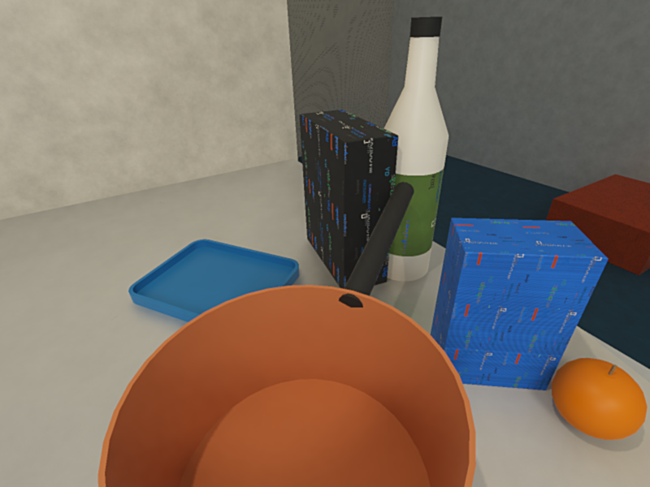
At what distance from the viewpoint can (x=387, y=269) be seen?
1.567 feet

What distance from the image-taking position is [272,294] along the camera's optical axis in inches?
11.34

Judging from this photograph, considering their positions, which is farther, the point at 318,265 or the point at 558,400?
the point at 318,265

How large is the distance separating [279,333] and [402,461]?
0.140 meters

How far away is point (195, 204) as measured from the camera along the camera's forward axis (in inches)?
27.83

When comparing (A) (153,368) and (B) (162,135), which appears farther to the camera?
(B) (162,135)

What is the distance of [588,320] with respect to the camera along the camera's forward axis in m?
1.389

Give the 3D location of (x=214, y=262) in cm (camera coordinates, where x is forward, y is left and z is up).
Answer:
(52.3, 16.2, -2.8)

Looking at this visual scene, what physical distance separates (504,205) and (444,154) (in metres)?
2.121

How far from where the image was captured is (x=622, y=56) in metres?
1.964

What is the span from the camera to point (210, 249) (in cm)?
55.4

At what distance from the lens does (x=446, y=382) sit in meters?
0.224

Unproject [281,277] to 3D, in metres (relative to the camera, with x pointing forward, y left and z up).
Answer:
(0.487, 0.060, -0.047)

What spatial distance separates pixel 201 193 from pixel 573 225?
0.660 meters

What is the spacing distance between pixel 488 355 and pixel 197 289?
13.93 inches

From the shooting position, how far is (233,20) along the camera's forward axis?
0.722 m

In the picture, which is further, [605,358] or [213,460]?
[605,358]
